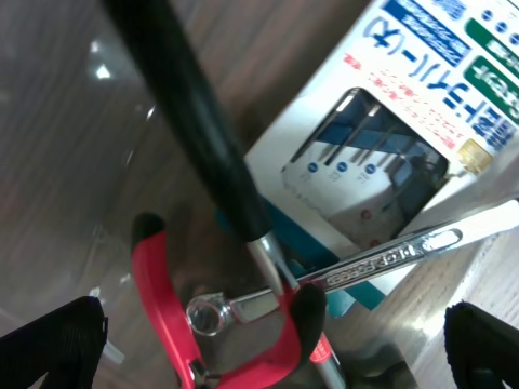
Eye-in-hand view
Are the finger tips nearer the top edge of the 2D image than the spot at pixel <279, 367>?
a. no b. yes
b. yes
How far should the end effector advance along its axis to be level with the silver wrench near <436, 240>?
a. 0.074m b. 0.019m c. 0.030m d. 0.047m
c. 0.030m
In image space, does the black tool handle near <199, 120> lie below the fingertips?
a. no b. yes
a. no
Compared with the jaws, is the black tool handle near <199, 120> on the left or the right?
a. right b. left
b. left
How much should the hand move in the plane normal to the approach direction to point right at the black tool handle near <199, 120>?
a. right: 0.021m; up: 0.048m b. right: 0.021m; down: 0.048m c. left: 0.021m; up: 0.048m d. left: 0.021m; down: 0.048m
c. left: 0.021m; up: 0.048m
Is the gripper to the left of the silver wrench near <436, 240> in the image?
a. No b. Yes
b. Yes
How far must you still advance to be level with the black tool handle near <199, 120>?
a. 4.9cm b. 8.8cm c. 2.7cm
c. 2.7cm
